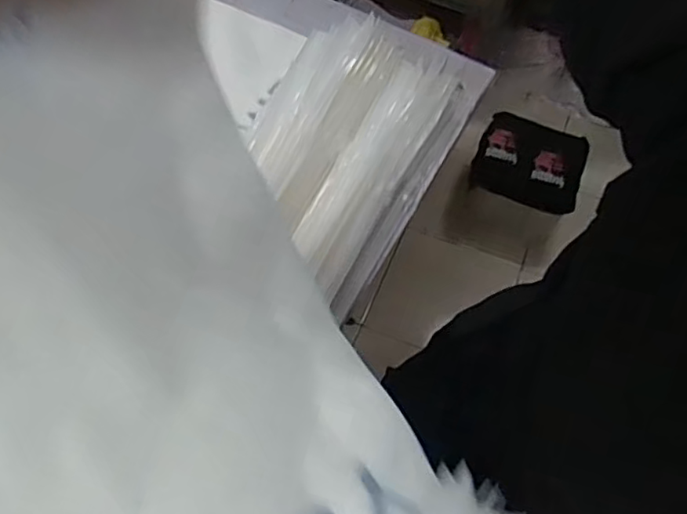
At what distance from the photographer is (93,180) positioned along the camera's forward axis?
10.67 inches

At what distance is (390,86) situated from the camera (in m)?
0.621

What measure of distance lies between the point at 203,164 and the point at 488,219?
1.276 m

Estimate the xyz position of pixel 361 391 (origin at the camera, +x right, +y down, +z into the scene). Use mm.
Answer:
(10, 73, 338)

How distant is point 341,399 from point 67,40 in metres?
0.215

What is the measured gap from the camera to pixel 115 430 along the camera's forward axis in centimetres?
26.5

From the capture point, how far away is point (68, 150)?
26.4 cm

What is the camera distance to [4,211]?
243mm

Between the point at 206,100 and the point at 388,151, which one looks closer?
the point at 206,100

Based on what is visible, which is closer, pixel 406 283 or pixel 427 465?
pixel 427 465

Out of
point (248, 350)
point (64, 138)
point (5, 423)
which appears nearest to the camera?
point (5, 423)

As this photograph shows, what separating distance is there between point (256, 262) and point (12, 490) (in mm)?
147

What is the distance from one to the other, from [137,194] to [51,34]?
0.245 ft

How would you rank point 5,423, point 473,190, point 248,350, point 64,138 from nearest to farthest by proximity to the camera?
point 5,423 < point 64,138 < point 248,350 < point 473,190

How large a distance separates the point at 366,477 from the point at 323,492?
0.026m

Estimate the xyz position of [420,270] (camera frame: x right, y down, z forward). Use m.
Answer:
(0.197, 0.035, 1.584)

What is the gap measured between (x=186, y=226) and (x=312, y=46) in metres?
0.418

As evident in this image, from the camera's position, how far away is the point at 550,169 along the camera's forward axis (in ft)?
4.816

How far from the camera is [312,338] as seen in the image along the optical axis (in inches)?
13.14

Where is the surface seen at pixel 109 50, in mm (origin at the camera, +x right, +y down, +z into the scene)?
(-104, -92, 276)

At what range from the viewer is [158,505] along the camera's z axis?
268 mm

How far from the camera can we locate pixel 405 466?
1.098ft

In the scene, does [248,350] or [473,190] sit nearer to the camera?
[248,350]
